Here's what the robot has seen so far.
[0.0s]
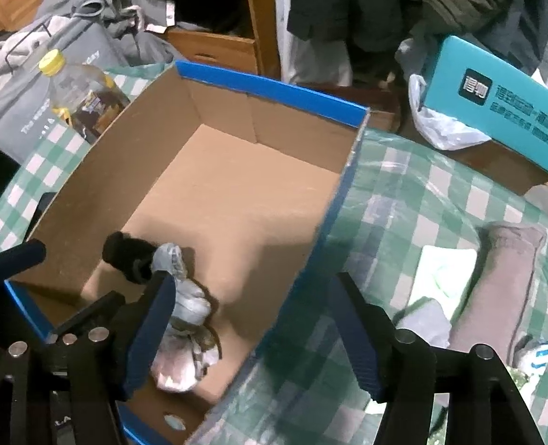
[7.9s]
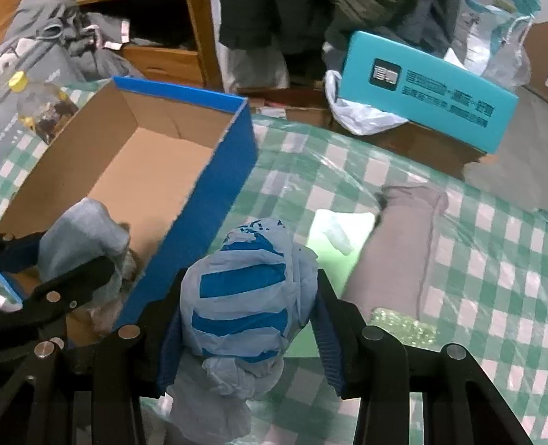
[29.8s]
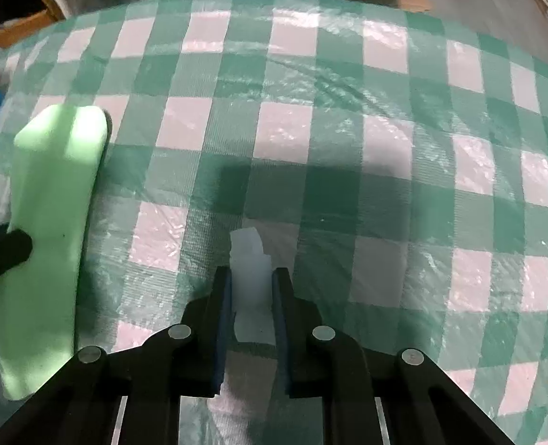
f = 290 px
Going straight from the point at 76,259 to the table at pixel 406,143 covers 203 millimetres.
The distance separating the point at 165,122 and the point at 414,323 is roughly 182 millimetres.
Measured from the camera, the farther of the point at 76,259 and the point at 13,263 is the point at 76,259.
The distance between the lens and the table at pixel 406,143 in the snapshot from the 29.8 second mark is 152 millimetres.
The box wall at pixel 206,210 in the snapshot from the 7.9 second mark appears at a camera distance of 291 millimetres.
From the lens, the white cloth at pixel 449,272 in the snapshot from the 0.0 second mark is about 268 millimetres away.
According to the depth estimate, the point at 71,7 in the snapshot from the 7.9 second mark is 566 millimetres from the camera.
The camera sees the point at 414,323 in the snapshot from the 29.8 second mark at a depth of 136 millimetres.
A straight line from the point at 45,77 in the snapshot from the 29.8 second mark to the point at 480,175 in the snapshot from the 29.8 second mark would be 325 millimetres long.
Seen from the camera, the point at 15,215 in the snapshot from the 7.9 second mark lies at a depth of 260 millimetres.
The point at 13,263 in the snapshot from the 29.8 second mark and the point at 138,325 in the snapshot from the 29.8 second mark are 77 millimetres apart.
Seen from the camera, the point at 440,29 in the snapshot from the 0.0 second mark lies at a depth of 317 millimetres.
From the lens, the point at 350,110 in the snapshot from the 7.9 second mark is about 504 millimetres away.
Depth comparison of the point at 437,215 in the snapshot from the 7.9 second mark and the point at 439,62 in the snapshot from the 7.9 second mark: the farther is the point at 439,62 in the snapshot from the 7.9 second mark.
